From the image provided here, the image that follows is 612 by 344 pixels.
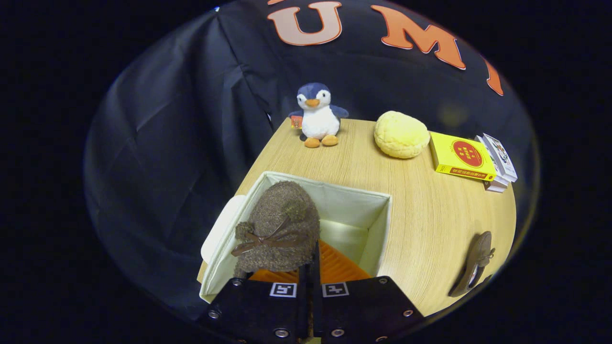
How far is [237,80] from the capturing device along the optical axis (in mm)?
572

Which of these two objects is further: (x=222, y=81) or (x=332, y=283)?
(x=222, y=81)

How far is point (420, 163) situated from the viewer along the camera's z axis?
39.6 cm

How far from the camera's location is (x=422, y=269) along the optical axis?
221 millimetres

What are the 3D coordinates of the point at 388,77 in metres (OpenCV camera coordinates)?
(0.291, -0.433, 0.415)

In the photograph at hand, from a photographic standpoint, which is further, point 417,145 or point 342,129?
point 342,129

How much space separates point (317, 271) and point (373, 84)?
2.195 feet

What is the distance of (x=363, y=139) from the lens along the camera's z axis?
1.625 feet

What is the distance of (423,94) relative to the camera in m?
0.396

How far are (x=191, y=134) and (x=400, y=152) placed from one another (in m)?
0.831

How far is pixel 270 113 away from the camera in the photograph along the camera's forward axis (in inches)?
31.67

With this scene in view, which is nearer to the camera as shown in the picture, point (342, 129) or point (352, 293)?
point (352, 293)

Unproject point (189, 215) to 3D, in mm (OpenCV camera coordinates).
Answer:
(-597, 209, 583)

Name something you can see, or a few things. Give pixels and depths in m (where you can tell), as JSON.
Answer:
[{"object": "open cream storage box", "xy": [356, 206], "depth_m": 0.217}, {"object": "yellow book", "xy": [461, 157]}, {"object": "yellow round cushion", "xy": [400, 134], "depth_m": 0.353}, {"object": "brown fuzzy shoe", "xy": [277, 229]}, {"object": "penguin plush", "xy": [316, 116], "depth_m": 0.435}, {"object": "wooden table", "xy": [430, 215], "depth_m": 0.298}]

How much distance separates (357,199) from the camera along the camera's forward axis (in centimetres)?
19.8

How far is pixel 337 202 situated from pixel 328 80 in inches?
24.00

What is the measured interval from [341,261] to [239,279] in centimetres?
7.3

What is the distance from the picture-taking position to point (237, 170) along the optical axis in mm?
864
